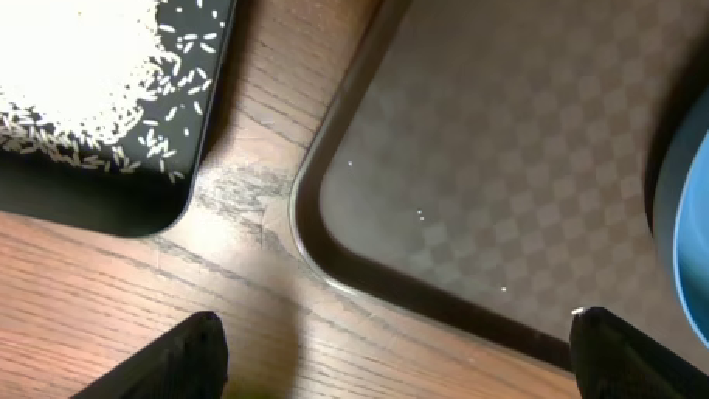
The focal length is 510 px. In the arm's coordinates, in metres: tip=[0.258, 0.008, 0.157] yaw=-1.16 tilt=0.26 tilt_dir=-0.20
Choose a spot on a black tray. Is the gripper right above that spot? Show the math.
Black tray: pixel (109, 202)
Going straight down, the gripper lands at: (349, 144)
Gap right in the image ≈ -0.112 m
Gap up in the image ≈ -0.022 m
Image right, in the arm's axes = (cos(yaw), sin(yaw)) = (cos(-1.16), sin(-1.16)) = (0.399, -0.917)
Image up, in the arm's axes = (-sin(yaw), cos(yaw)) = (0.917, 0.399)
Move = gap right * image right + gap up * image up = -0.112 * (0.399, -0.917) + (-0.022) * (0.917, 0.399) = (-0.065, 0.094) m
Target = tip + move = (0.258, 0.008) + (-0.065, 0.094) = (0.193, 0.102) m
Length of the move = sqrt((-0.065)^2 + 0.094^2) = 0.114 m
Lined up (within 0.02 m)? 0.114 >= 0.02, so no
